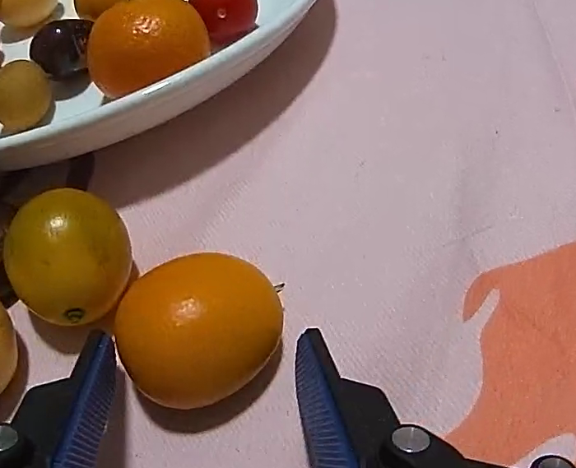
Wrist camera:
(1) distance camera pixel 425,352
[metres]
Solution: 0.122 metres
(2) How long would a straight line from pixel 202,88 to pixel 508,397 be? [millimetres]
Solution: 128 millimetres
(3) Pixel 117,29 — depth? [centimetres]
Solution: 15.6 centimetres
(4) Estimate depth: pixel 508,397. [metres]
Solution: 0.110 metres
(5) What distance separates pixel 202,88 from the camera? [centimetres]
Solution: 15.9 centimetres
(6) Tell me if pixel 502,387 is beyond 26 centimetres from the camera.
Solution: no
